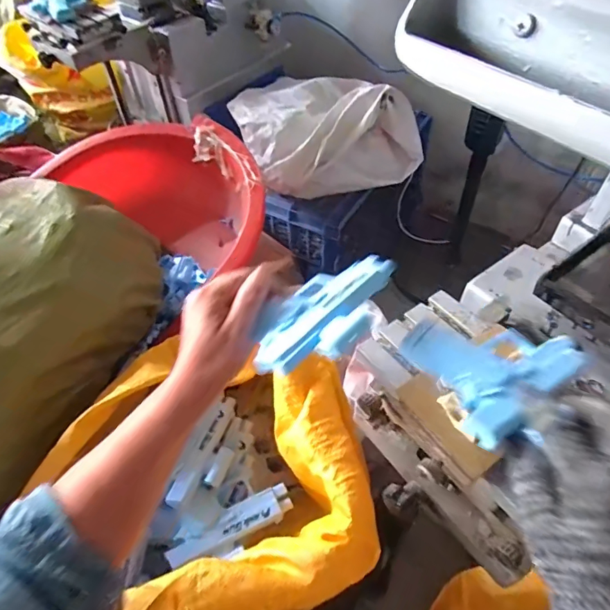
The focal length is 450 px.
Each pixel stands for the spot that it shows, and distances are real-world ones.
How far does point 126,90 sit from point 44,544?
1.437 metres

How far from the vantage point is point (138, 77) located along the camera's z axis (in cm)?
138.4

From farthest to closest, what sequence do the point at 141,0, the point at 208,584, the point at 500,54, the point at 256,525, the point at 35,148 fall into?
the point at 35,148, the point at 141,0, the point at 256,525, the point at 208,584, the point at 500,54

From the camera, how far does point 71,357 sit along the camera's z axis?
0.555 m

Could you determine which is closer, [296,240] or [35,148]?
[296,240]

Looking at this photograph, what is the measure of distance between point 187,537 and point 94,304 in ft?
0.991

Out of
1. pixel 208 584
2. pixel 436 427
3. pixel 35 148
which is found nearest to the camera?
pixel 436 427

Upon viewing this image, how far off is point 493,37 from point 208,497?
51.0 centimetres

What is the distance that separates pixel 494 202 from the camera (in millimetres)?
1559

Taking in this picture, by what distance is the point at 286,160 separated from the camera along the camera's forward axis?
106.8 cm

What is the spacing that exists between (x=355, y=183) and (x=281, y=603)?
962 mm

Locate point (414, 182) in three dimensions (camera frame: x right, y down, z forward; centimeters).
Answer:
(38.4, -43.0, 158.4)

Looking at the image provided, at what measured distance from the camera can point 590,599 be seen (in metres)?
0.254

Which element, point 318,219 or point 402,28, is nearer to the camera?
point 402,28

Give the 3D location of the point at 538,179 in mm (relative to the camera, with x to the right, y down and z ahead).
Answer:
(770, -414, 1482)

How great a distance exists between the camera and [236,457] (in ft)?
1.836

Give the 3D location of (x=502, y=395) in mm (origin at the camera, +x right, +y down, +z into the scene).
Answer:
(144, 66, 330)

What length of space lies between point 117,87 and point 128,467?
1.363 metres

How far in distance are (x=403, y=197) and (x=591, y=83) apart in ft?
4.870

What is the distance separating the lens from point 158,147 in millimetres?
1283

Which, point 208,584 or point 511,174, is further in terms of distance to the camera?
point 511,174

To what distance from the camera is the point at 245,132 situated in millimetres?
1107

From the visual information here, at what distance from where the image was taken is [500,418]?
1.035 feet
